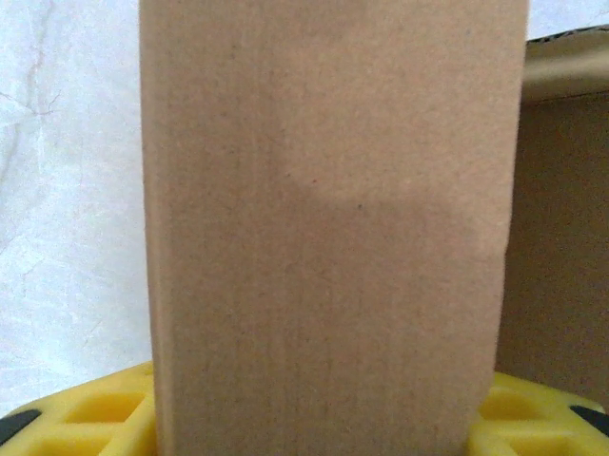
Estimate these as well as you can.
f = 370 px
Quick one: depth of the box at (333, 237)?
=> 4.9 cm.
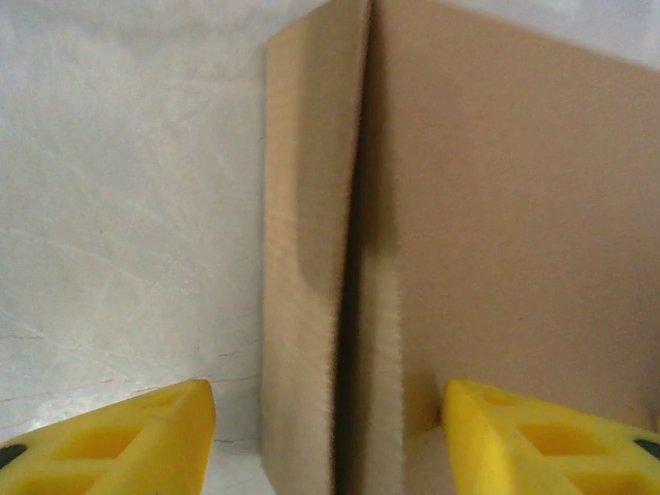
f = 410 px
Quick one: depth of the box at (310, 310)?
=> 10.5 cm.
